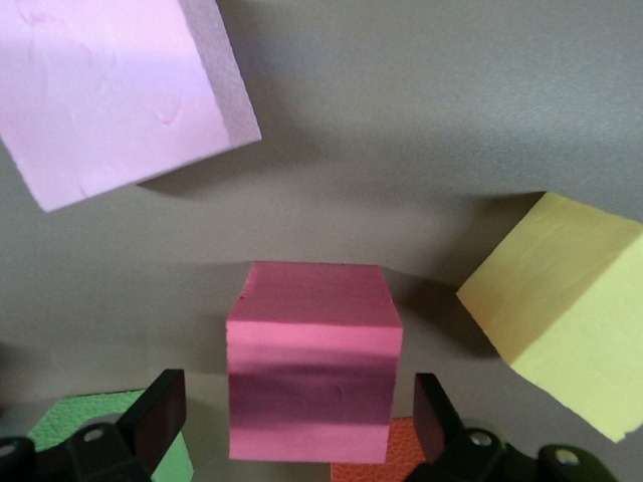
Measured across, the pink block at x=315, y=328 comes to 5.8 cm.
The segment joining the yellow block at x=555, y=296 and the pink block at x=315, y=328 has a length of 8.7 cm.
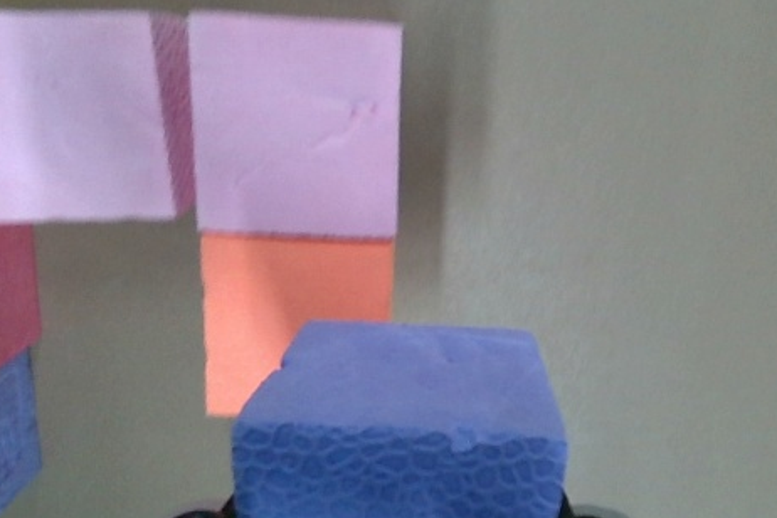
Measured across, the purple block at x=295, y=96 comes to 5.9 cm.
The segment joining the purple block at x=295, y=96 and the orange block at x=268, y=285 has a length of 5.9 cm.
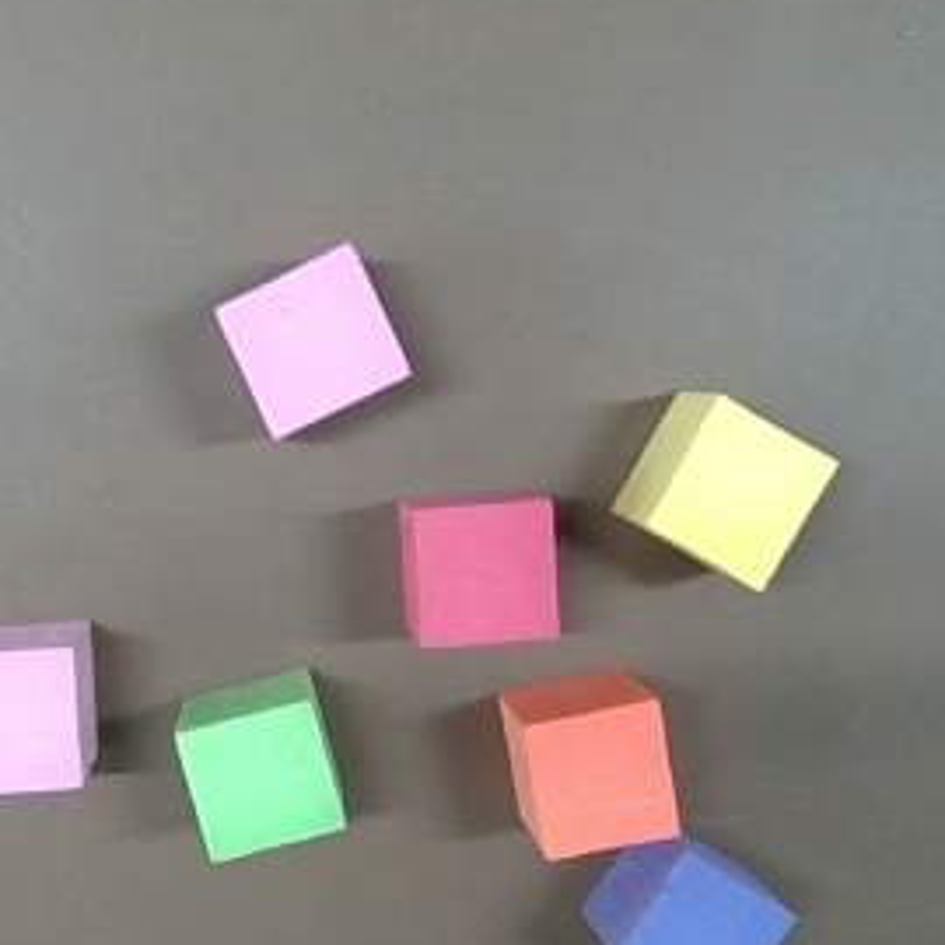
Measured across, the pink-red block at x=477, y=551 comes to 6.4 cm.
The segment joining the yellow cube at x=726, y=488 and the pink block at x=316, y=341 has a length of 18.4 cm.
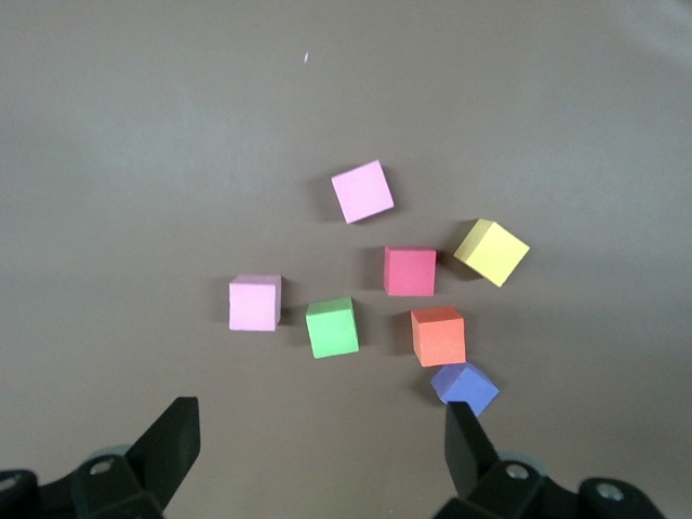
Measured across, the red block at x=438, y=327 comes to 6.8 cm.
The segment joining the pink block at x=361, y=188 and the red block at x=438, y=327 has a length of 20.8 cm.
